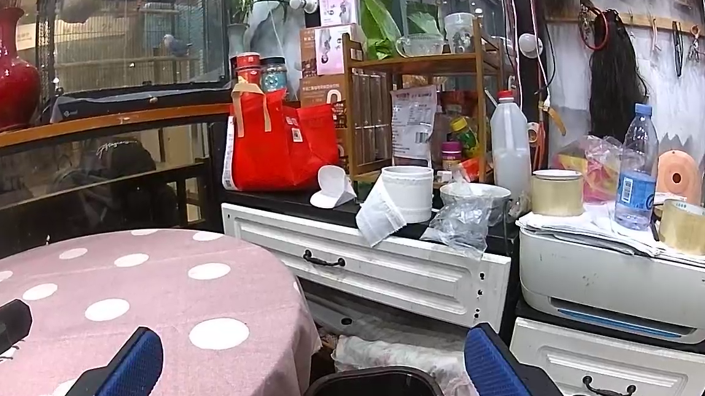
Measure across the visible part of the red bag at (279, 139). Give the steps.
Real size ≈ 30.3 cm
Opposite edges: (228, 134), (336, 146)
Size in pixels = sqrt((336 - 228)^2 + (146 - 134)^2) = 109 px
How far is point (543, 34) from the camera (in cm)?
69.1
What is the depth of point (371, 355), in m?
0.777
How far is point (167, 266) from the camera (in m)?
0.635
